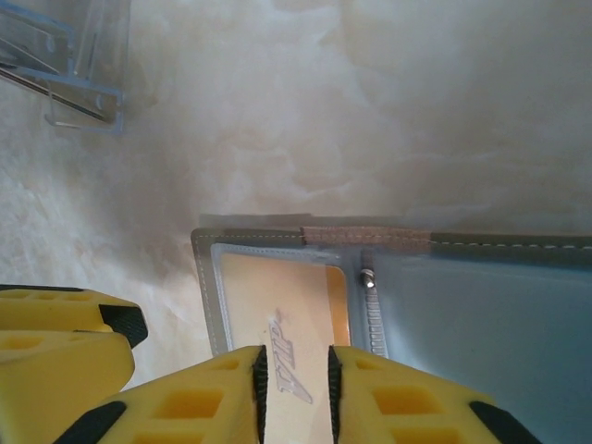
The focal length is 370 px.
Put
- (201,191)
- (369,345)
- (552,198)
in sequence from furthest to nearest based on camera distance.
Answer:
(201,191) > (369,345) > (552,198)

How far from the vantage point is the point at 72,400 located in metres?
0.101

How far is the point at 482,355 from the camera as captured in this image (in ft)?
0.289

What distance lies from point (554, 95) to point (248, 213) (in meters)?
0.099

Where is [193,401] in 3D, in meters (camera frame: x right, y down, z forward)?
(-0.020, 0.034, 0.070)

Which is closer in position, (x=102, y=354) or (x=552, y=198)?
(x=552, y=198)

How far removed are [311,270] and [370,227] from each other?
2.2 centimetres

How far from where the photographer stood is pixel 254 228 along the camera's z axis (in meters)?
0.139

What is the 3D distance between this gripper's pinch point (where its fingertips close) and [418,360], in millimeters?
33

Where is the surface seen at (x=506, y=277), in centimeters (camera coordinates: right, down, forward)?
(4.7, 1.2, 8.1)

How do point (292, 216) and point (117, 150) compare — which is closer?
point (292, 216)

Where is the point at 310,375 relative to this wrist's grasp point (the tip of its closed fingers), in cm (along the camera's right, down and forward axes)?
(0.4, 1.5, 2.9)

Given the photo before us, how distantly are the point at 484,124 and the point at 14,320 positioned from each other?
172mm

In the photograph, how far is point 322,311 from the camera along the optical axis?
11.3 centimetres

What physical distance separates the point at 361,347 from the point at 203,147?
0.319 feet

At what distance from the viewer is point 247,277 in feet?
0.447

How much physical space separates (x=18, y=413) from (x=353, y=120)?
0.382 ft

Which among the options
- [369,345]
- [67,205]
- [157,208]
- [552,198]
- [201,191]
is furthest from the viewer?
[67,205]

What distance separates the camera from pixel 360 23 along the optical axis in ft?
0.319

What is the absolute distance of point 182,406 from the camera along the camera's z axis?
0.228 feet

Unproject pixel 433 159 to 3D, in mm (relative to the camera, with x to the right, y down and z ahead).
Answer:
(35, -17, 94)

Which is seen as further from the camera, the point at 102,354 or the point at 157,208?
the point at 157,208

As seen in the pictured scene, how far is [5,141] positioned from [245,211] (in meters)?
0.280

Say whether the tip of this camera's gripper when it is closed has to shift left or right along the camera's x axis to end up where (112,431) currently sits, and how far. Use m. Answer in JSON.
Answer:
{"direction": "left", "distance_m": 0.029}

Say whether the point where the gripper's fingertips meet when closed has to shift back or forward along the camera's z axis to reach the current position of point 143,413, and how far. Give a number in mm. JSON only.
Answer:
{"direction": "back", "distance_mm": 33}

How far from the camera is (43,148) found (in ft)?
0.823

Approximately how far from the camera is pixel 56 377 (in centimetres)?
9.8
